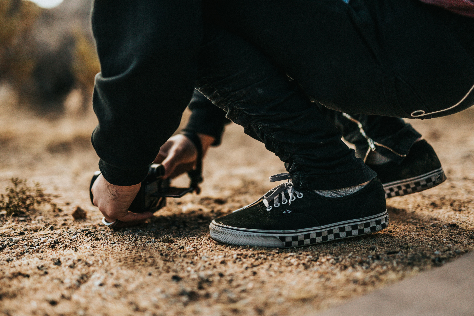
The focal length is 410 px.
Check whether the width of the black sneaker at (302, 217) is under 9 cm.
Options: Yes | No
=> No
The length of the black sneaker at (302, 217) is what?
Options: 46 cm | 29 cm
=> 29 cm
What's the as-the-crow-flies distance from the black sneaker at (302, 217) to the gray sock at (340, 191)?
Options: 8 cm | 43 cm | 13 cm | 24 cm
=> 8 cm
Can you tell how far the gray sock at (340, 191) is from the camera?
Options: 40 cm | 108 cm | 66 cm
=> 66 cm
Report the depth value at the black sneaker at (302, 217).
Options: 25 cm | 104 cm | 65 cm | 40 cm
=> 65 cm
